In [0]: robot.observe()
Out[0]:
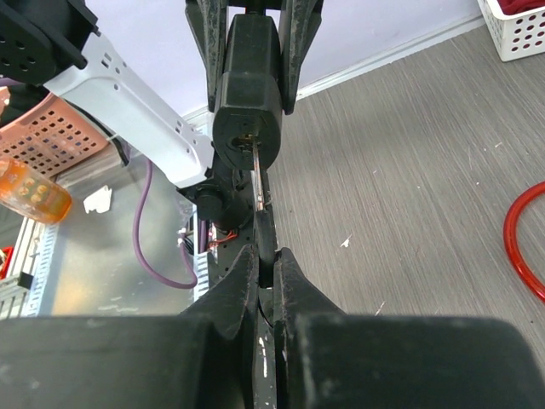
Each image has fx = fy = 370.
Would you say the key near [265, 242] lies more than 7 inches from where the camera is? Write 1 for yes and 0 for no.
0
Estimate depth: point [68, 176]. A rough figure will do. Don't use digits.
Thirty-four inches
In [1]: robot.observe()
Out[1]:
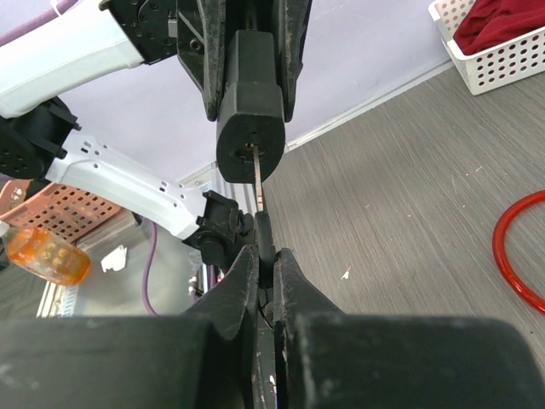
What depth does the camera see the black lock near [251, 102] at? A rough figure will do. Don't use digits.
Six inches
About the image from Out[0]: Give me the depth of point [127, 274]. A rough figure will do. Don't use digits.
Twenty-five inches
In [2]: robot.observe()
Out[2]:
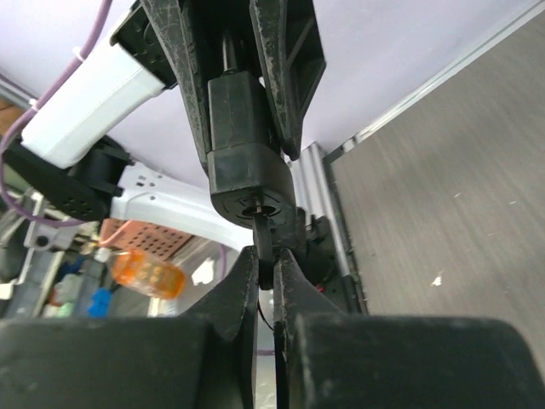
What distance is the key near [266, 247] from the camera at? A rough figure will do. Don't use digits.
Five inches
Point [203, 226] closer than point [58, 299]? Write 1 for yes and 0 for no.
1
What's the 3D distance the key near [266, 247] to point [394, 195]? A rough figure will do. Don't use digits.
Nineteen inches
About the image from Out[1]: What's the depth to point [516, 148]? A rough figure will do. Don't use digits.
Twenty inches
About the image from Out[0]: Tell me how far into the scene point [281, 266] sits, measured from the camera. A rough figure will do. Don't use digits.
Five inches
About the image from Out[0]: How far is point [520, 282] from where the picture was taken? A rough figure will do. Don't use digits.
Sixteen inches
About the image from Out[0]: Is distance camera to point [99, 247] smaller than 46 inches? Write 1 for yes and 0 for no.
1
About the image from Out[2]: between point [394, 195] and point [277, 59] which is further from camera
Point [394, 195]
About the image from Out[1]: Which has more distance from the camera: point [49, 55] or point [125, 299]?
Point [125, 299]
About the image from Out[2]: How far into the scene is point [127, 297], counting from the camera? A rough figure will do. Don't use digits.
One hundred thirty inches
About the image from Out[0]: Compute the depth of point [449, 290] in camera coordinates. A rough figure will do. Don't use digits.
Seventeen inches
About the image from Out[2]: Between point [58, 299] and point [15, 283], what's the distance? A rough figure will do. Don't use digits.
One hundred thirty-seven inches
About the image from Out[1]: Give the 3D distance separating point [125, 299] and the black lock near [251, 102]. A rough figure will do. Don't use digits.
Twenty-seven inches
